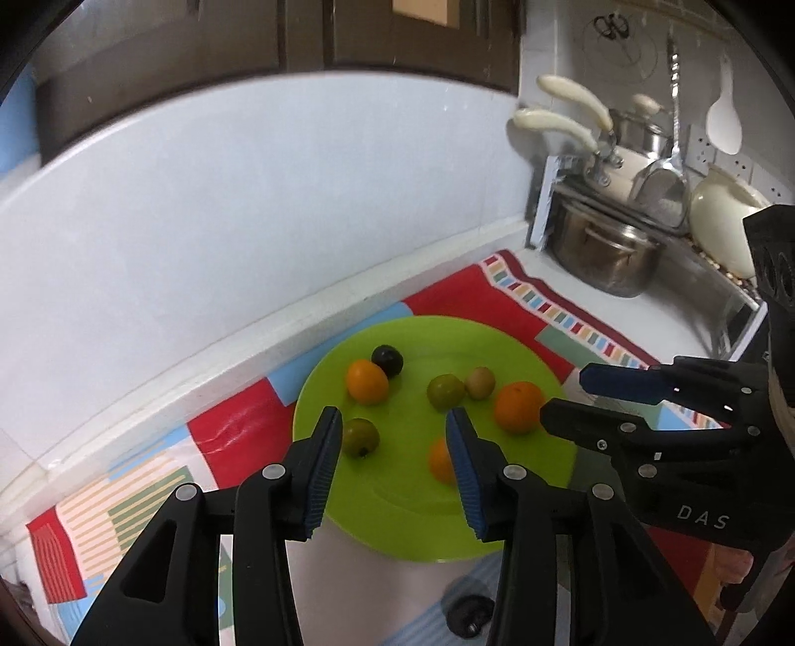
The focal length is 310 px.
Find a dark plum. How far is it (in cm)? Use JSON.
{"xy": [388, 361], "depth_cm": 25.3}
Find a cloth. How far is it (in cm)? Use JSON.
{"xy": [522, 298], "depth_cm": 35.7}
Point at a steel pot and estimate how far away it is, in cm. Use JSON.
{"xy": [606, 254], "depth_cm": 34.2}
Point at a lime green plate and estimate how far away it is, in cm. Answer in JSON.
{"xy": [507, 348], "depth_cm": 27.3}
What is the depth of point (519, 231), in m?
0.428
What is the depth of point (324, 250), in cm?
24.8
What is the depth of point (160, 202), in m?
0.136
